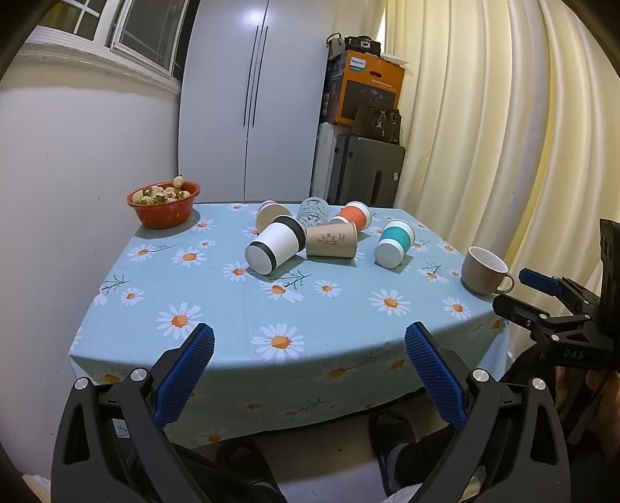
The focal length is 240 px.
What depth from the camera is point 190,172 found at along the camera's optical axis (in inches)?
58.98

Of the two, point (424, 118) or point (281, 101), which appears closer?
point (424, 118)

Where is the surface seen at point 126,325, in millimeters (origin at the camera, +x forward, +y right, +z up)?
(234, -241, -87)

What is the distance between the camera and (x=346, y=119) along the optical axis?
133.9 centimetres

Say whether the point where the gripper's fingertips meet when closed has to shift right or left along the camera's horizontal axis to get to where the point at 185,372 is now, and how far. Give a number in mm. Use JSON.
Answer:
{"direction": "left", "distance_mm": 49}

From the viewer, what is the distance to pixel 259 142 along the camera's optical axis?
153.3 centimetres

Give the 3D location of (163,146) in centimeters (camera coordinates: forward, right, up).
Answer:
(114.6, -90.9, 69.3)

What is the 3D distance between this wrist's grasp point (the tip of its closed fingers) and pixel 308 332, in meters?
0.17

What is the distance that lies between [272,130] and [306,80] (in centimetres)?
46.2

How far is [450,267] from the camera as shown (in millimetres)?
481

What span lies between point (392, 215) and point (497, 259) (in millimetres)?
383

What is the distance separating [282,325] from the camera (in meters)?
0.29

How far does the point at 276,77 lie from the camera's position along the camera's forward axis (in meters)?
1.29

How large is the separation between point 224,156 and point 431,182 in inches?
53.88

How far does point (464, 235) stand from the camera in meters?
1.01

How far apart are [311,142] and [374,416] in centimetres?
170.9

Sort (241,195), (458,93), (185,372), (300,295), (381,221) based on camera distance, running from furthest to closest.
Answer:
(241,195)
(458,93)
(381,221)
(300,295)
(185,372)

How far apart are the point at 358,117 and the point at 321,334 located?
55.58 inches

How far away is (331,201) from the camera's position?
159.0 cm

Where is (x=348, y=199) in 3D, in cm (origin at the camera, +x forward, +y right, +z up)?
(140.8, 22.3, 36.1)

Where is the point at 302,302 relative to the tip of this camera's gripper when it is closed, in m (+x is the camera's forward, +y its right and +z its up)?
(0.204, -0.012, -0.027)

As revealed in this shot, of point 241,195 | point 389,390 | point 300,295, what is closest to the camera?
point 300,295

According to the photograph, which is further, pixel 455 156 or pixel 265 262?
pixel 455 156

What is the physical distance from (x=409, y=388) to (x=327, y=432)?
0.27 metres

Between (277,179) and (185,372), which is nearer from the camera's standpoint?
(185,372)

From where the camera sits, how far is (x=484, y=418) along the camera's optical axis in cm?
4.4

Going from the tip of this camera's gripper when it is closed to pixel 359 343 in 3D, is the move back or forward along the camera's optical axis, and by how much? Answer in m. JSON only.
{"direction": "forward", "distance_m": 0.150}
